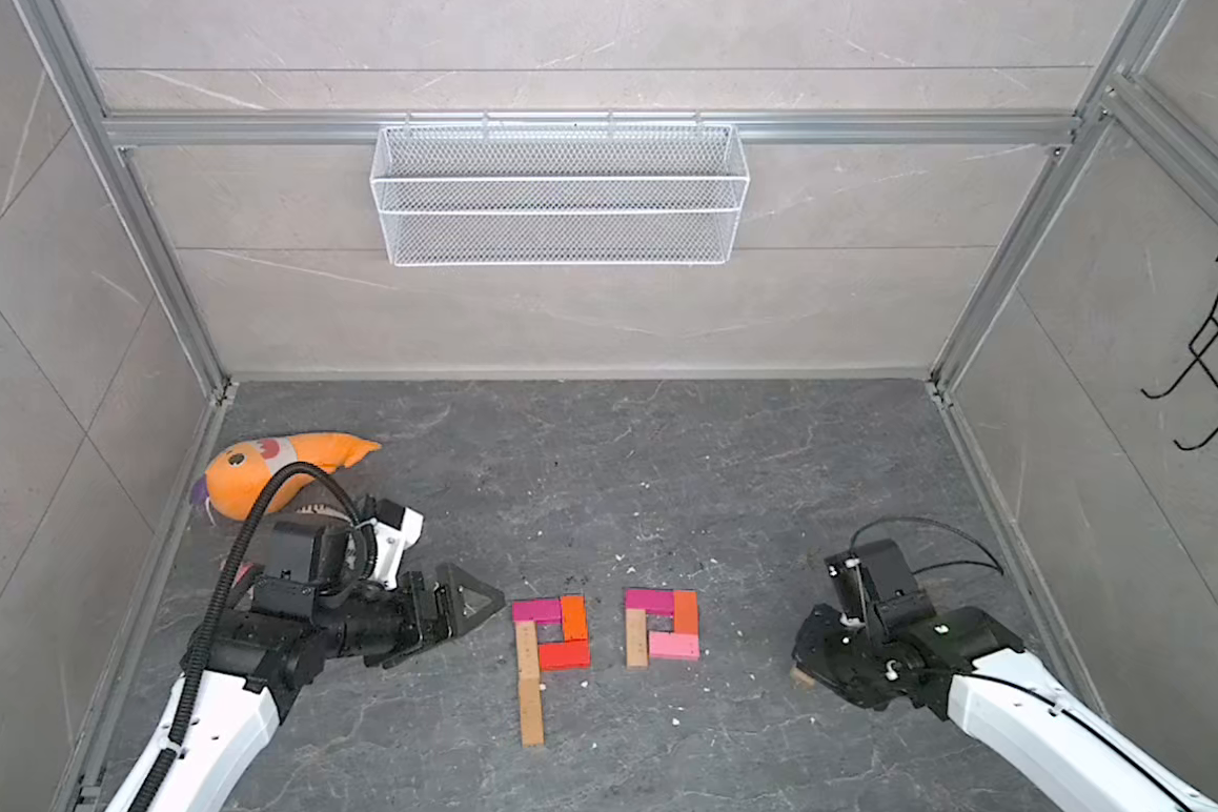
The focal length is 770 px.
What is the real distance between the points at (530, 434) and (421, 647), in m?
0.542
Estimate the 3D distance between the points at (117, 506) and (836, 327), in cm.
107.5
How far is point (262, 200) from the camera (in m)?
1.024
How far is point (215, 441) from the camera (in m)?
1.181
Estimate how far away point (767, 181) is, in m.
0.999
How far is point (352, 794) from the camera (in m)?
0.836
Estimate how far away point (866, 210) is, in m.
1.047
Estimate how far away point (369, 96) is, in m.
0.917
